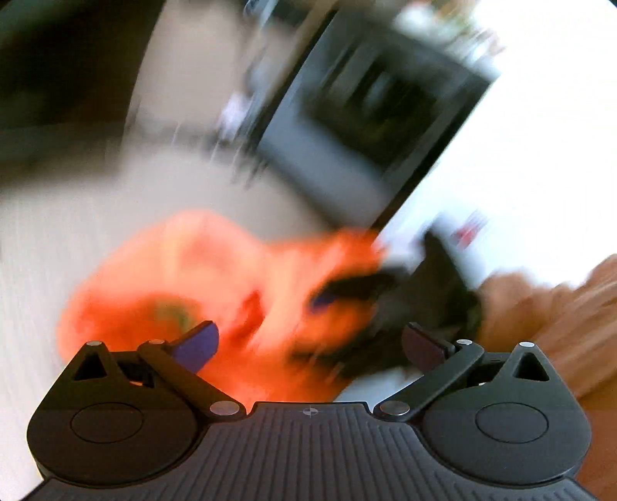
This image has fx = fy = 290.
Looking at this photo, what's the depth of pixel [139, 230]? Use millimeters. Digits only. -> 343
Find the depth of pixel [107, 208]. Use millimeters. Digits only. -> 331
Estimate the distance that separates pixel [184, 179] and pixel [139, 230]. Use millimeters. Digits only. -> 175
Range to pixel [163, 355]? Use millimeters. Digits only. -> 82
